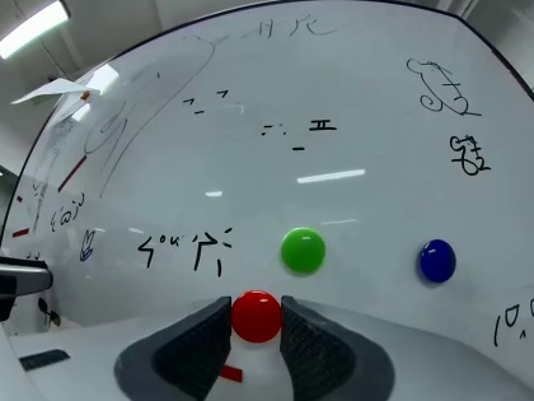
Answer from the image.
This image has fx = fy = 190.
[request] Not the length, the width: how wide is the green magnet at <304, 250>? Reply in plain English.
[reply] Approximately 1.1 inches.
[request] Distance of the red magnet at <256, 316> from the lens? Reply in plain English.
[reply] 4.1 inches.
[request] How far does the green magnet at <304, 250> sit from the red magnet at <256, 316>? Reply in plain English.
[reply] My estimate is 2.0 inches.
